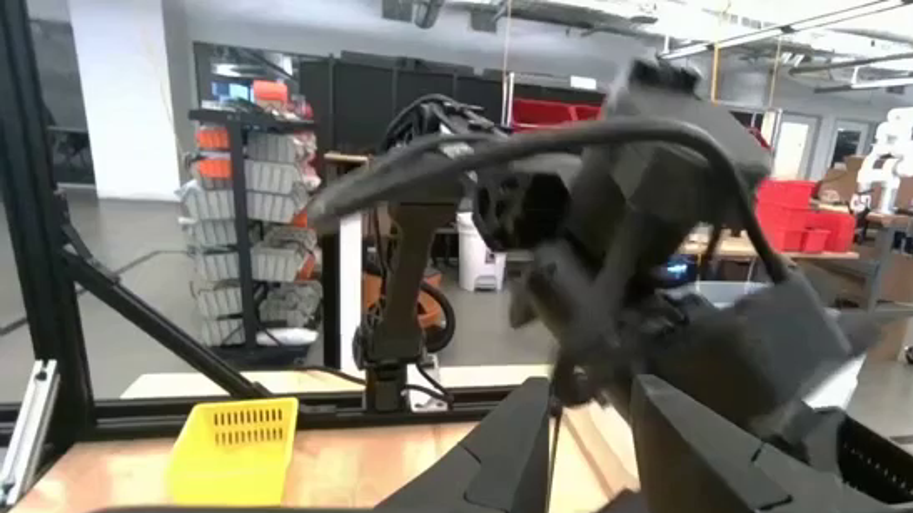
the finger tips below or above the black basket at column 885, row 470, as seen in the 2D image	above
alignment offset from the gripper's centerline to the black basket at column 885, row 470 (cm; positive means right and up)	[22, -18]
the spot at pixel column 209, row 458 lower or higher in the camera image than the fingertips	lower
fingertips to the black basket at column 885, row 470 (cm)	35
